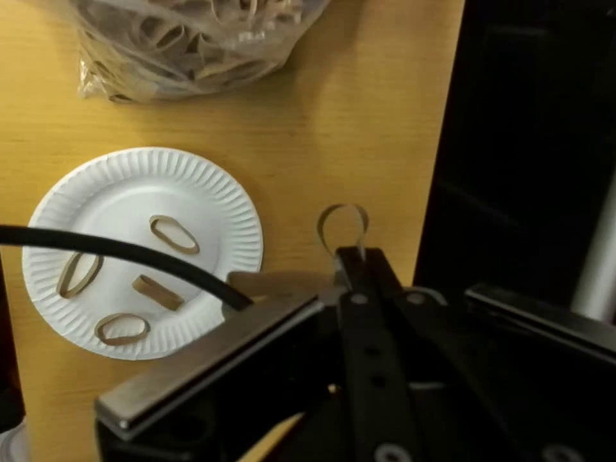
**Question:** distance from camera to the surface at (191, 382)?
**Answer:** around 9.2 cm

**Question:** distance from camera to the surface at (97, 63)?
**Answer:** around 32.4 cm

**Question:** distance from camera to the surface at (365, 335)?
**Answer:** around 10.6 cm

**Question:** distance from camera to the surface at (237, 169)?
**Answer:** around 46.8 cm

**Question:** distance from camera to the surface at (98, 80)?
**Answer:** around 37.8 cm

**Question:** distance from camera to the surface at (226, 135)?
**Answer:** around 45.1 cm

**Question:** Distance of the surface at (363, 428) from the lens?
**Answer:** around 7.5 cm

